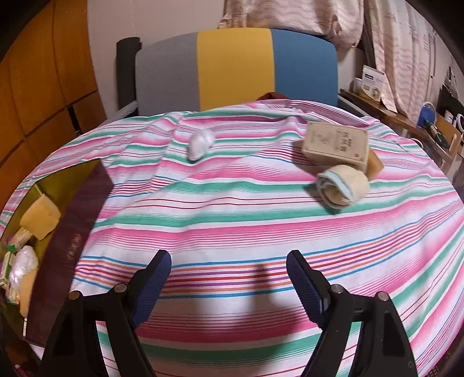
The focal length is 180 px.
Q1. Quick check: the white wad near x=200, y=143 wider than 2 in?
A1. No

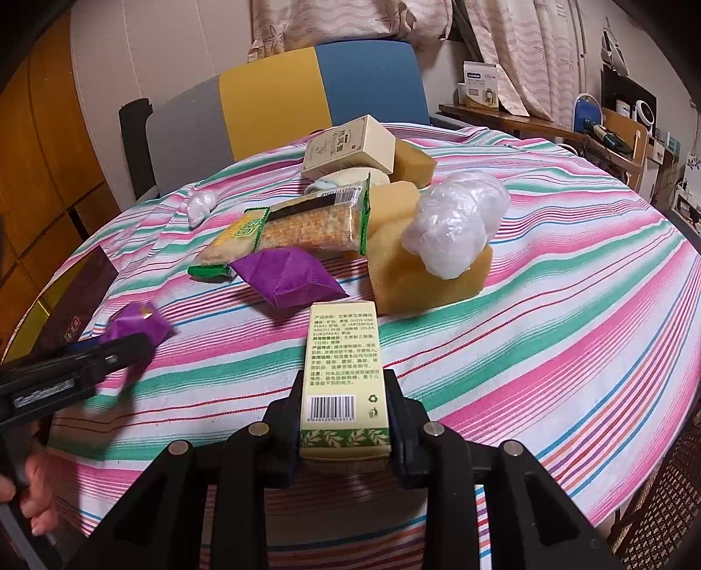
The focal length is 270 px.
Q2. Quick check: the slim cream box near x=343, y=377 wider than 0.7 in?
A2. Yes

